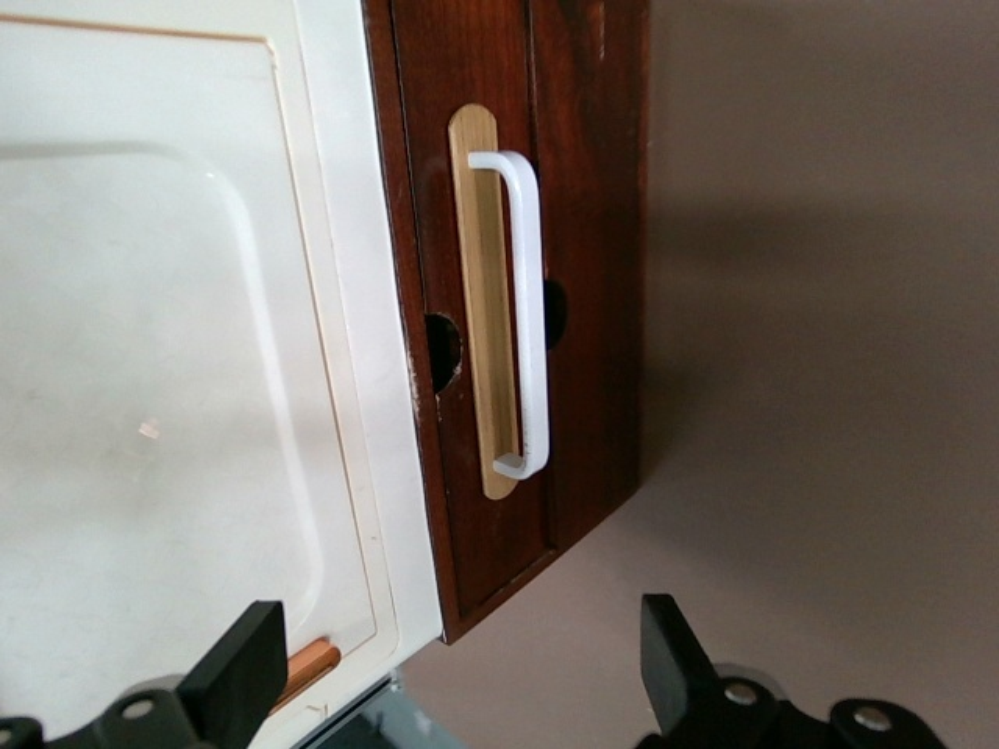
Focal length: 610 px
1. What left-right and up-down translation of the end effector aligns it with the pale wood strip near [486, 375], leaving depth alone?
4 millimeters to the right; 30 millimeters up
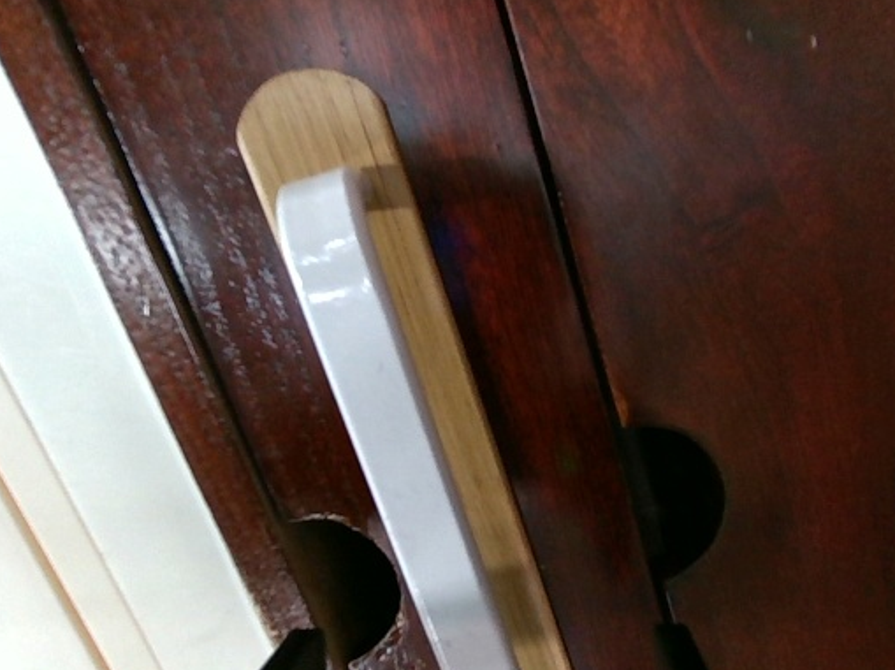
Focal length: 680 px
2. What left-right and up-down translation of the end effector aligns it with the handle near [405, 491], leaving depth alone?
11 millimeters to the left; 41 millimeters up
